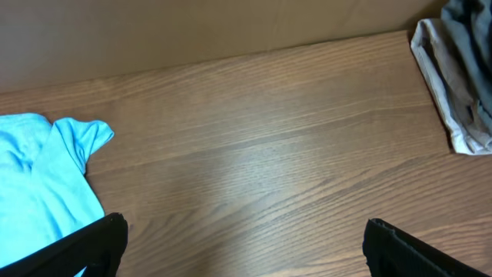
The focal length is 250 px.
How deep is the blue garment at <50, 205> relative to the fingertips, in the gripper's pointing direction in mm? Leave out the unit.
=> 211
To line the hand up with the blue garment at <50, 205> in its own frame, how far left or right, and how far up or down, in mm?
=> left: 287 and down: 173
